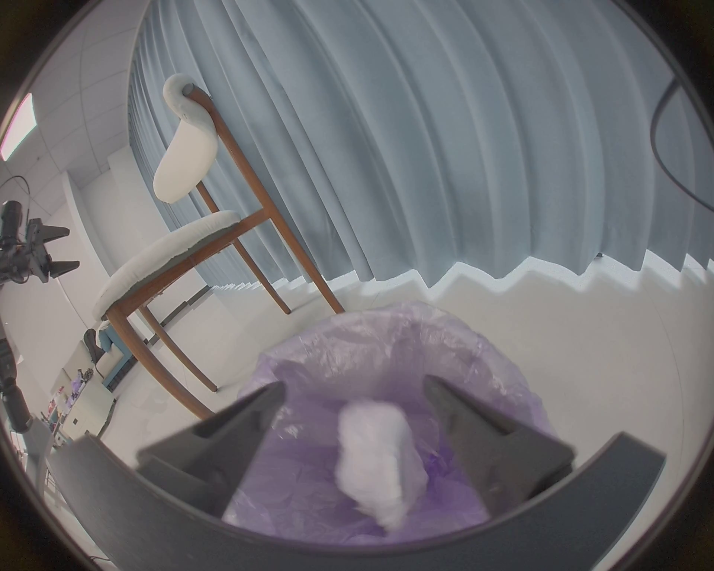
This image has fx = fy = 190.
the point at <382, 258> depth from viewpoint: 60.8cm
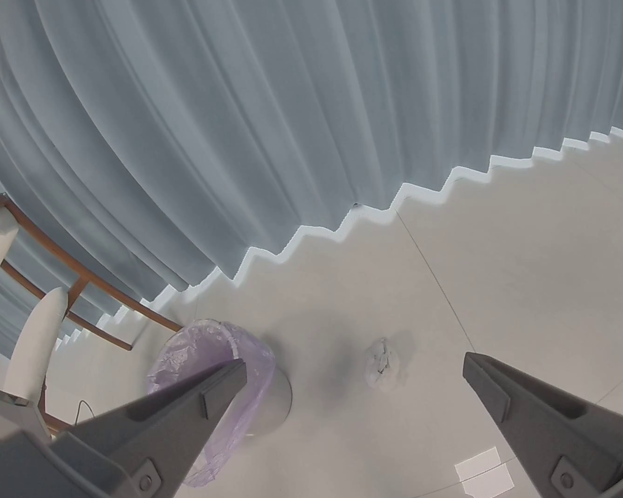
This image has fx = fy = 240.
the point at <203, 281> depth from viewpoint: 93.5cm
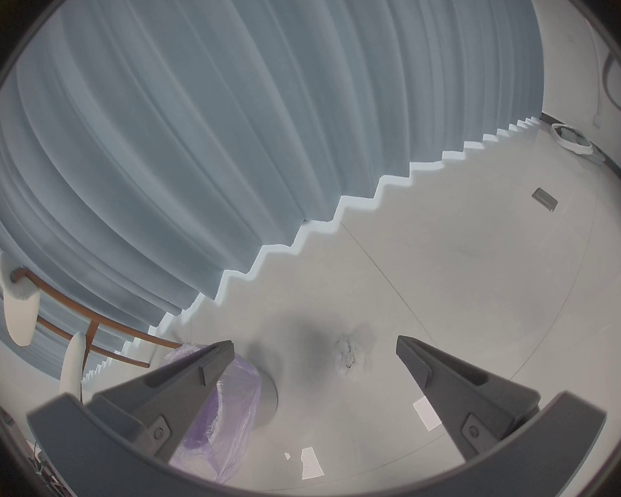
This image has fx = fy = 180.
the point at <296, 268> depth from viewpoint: 66.4cm
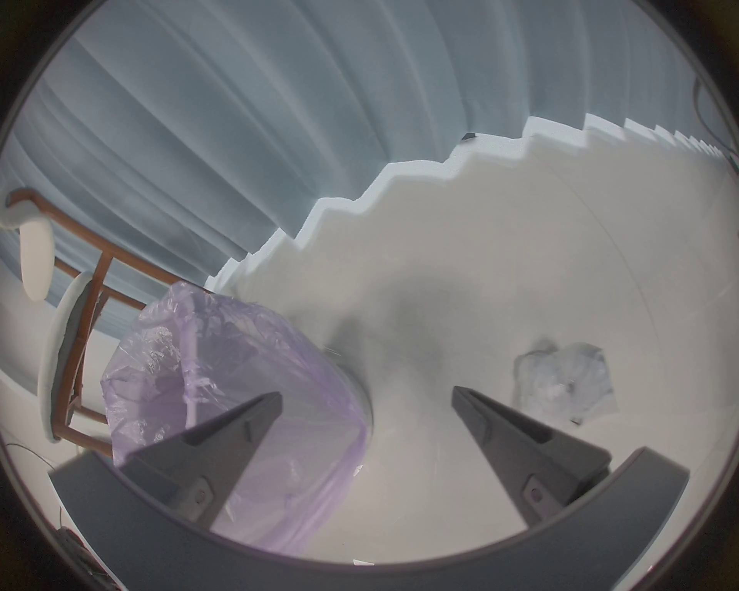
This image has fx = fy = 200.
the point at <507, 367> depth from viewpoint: 20.9cm
